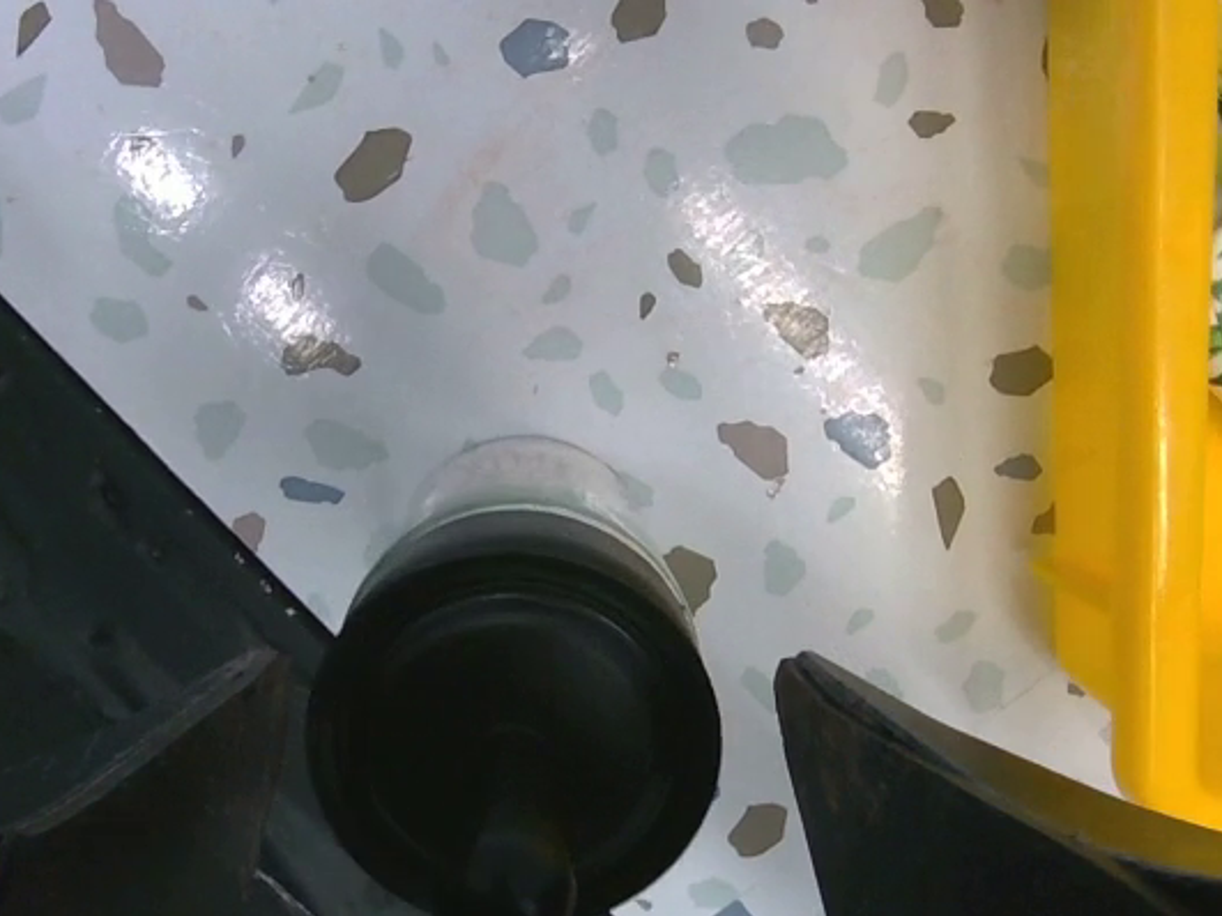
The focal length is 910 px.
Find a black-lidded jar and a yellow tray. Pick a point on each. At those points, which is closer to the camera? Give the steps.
Black-lidded jar: at (514, 735), depth ≈ 12.6 cm
Yellow tray: at (1154, 461), depth ≈ 16.7 cm
Depths: 12.6 < 16.7
Closer to the camera: black-lidded jar
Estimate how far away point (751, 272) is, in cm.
21.8
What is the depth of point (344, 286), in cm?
21.9
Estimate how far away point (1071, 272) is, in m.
0.206
